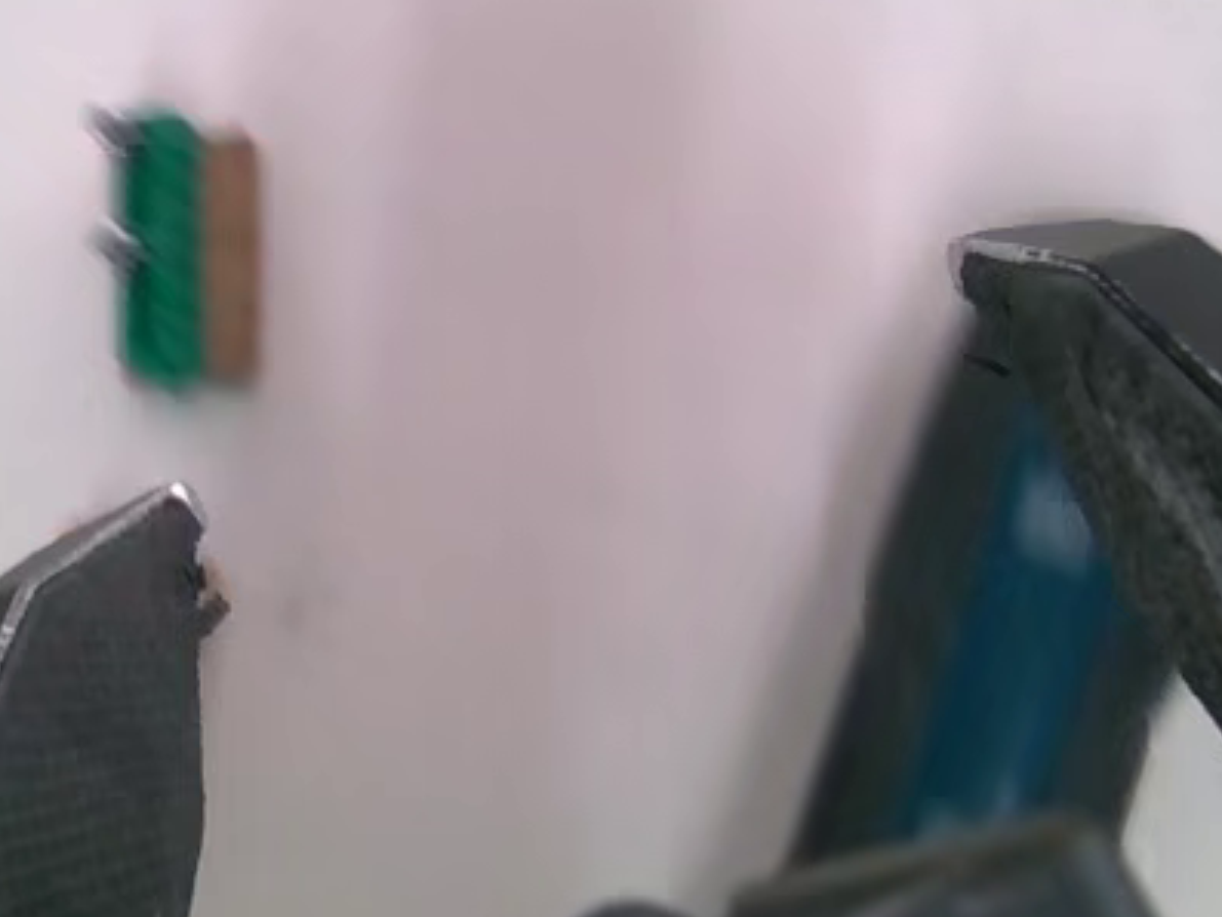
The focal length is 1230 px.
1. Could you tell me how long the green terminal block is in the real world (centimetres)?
approximately 4.0 cm
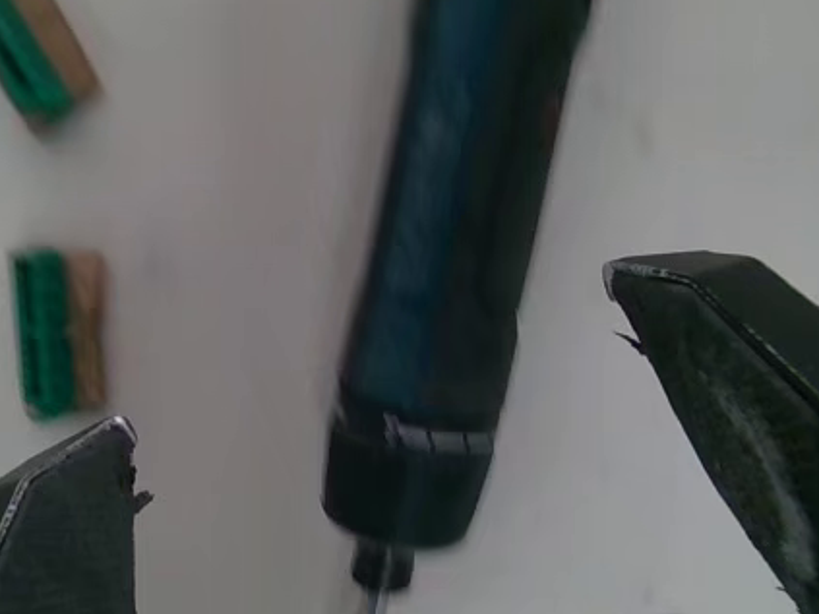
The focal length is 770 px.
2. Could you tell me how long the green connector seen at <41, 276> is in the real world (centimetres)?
approximately 4.2 cm
